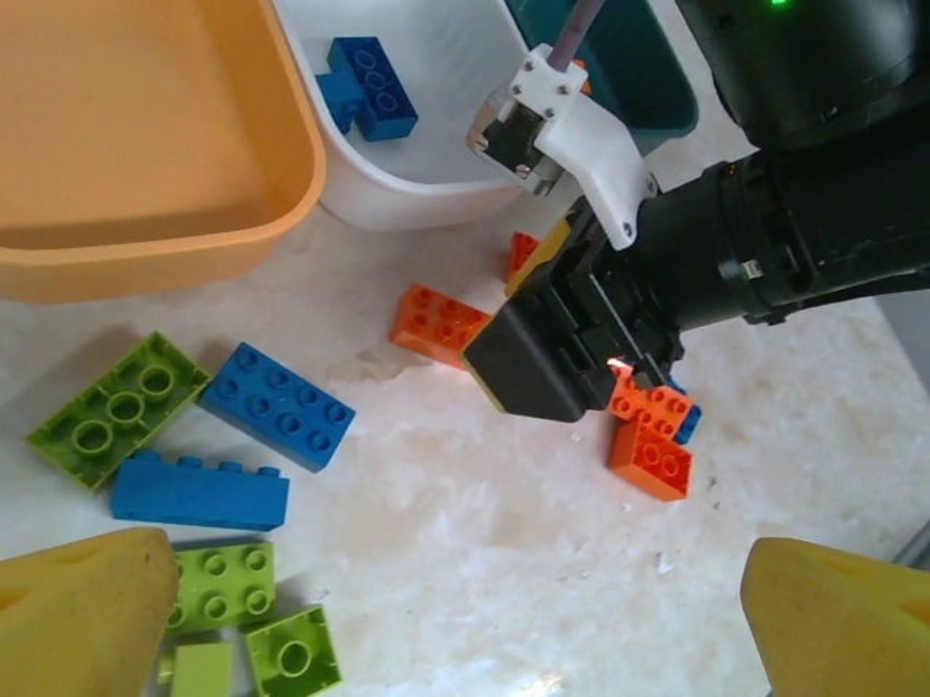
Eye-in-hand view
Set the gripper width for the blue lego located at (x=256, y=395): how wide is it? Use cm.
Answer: The real-world width of the blue lego located at (x=256, y=395) is close to 3.4 centimeters.
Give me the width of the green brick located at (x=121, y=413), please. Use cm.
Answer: The width across the green brick located at (x=121, y=413) works out to 3.4 centimeters.
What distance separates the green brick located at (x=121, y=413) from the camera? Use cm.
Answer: The green brick located at (x=121, y=413) appears at a camera distance of 23.6 centimeters.
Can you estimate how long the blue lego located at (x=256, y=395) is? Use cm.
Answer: Taking its longest dimension, the blue lego located at (x=256, y=395) measures about 6.1 centimeters.
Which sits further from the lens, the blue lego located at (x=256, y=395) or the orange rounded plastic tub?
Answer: Depth comparison of the orange rounded plastic tub and the blue lego located at (x=256, y=395): the farther is the orange rounded plastic tub.
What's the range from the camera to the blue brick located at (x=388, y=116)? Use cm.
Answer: Relative to the camera, the blue brick located at (x=388, y=116) sits at a depth of 35.2 centimeters.
